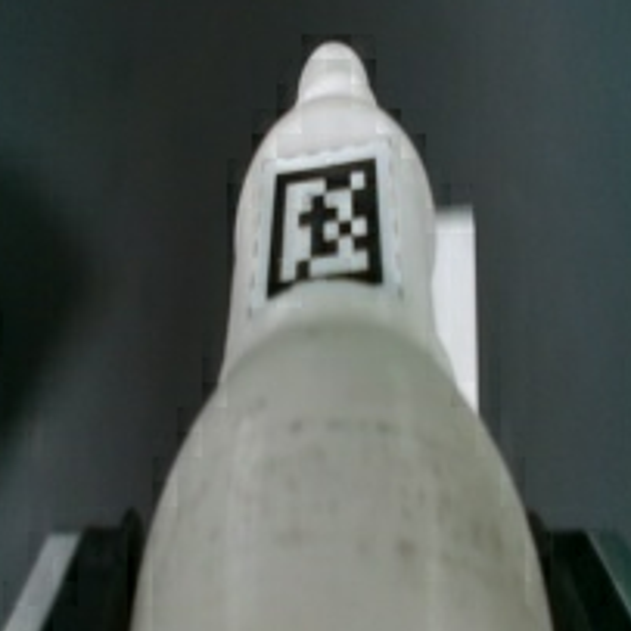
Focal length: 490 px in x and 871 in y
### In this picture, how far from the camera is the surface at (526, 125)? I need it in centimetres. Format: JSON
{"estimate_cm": 22.4}

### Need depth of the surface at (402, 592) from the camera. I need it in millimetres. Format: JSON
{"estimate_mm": 59}

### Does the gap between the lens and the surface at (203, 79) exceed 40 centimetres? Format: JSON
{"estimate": false}

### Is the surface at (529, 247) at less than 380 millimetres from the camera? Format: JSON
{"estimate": true}

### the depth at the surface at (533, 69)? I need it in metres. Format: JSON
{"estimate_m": 0.223}

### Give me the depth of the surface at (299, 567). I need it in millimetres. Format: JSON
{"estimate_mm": 60}

